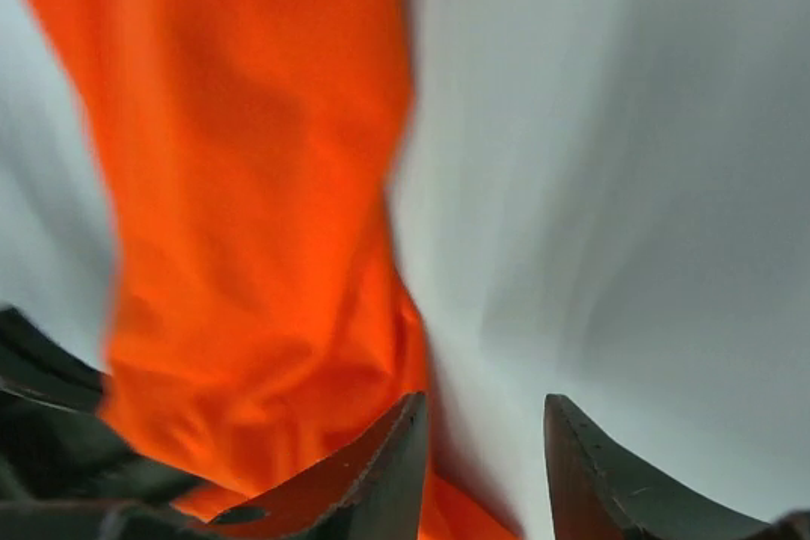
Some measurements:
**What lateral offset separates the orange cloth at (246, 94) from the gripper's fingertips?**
58 mm left

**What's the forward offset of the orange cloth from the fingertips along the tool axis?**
56 mm

